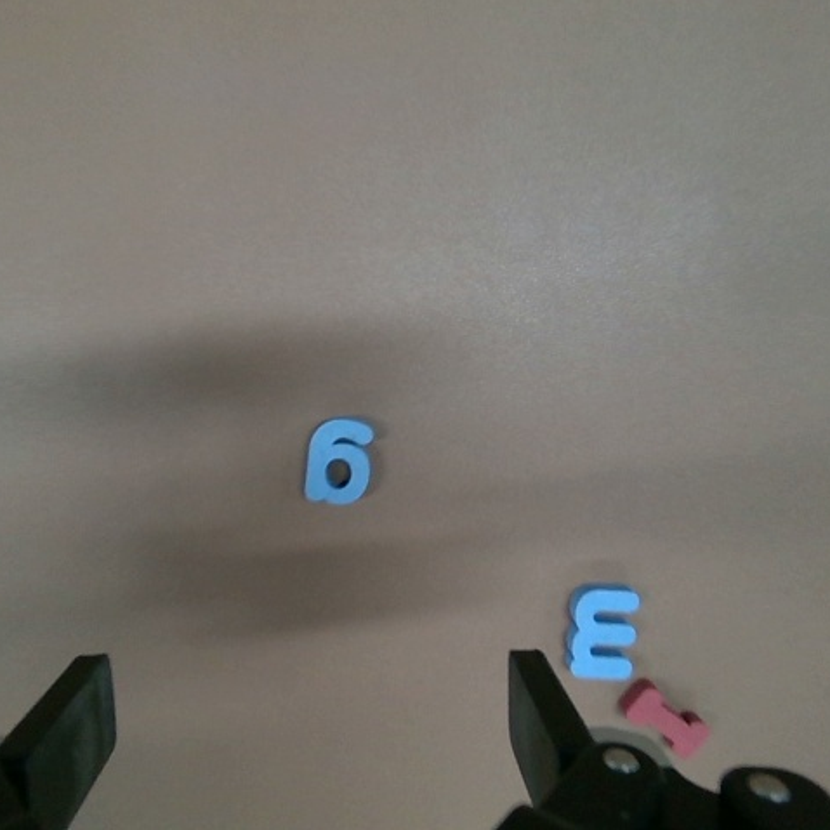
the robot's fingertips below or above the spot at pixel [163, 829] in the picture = above
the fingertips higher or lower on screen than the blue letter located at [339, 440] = lower
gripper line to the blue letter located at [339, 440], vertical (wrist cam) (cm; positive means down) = -3.9
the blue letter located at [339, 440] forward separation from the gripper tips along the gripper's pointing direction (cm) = 9.9
